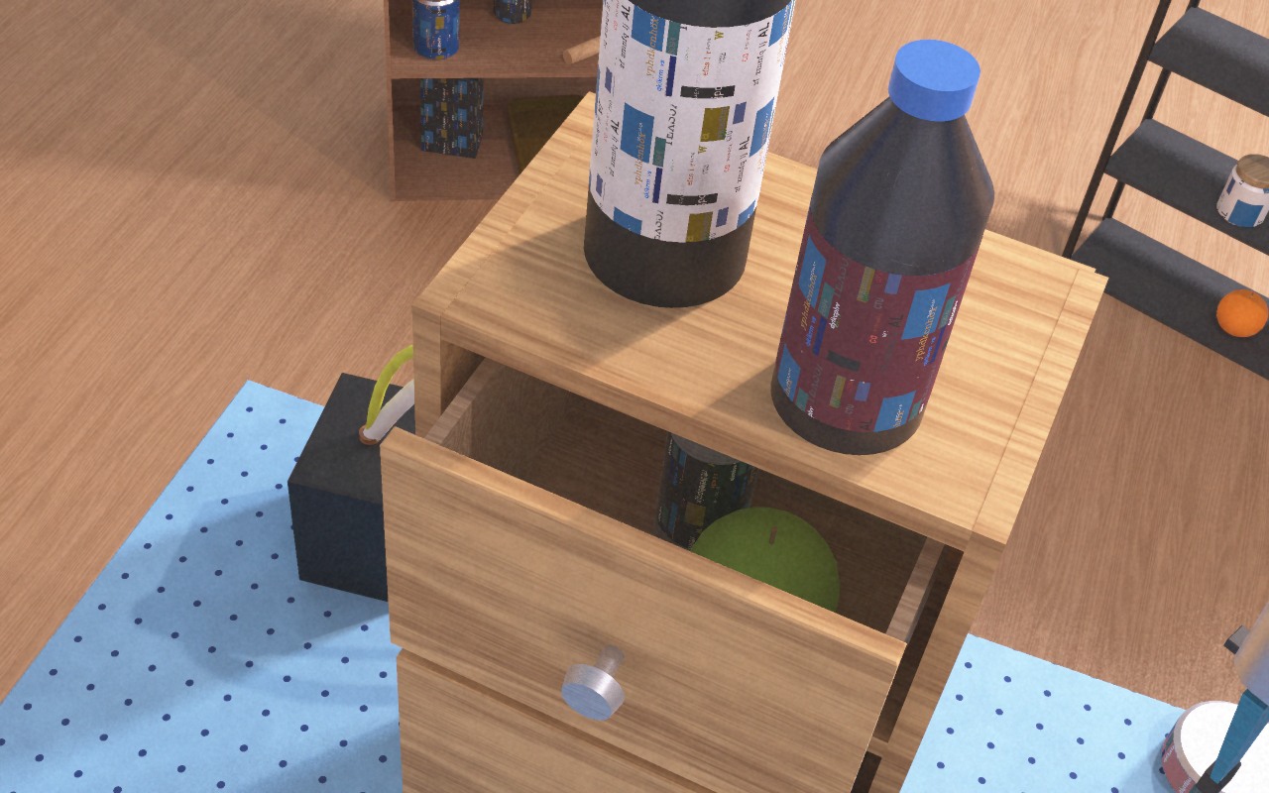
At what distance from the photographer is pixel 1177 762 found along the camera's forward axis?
1.150 meters

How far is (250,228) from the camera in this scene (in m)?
2.654

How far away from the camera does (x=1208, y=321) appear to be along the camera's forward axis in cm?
268.3

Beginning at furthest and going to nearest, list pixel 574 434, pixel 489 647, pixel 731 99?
pixel 574 434 > pixel 489 647 > pixel 731 99

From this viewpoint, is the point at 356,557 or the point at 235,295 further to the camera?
the point at 235,295

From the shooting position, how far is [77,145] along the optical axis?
2.757 meters

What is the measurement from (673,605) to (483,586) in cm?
9.9

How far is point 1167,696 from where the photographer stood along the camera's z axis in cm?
218.7

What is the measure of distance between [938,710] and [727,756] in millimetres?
519

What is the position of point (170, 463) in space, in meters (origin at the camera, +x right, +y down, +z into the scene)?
(-0.673, 0.097, 2.312)

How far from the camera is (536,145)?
2.845 m

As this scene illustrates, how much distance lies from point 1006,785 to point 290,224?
5.982 feet

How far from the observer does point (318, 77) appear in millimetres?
2938

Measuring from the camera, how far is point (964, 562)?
65.7 centimetres

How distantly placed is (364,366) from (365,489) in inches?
53.60

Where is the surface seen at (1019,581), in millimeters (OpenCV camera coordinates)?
(555, 266, 2298)

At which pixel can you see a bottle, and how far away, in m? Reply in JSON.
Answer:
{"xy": [885, 259], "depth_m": 0.584}

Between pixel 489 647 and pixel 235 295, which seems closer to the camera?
pixel 489 647
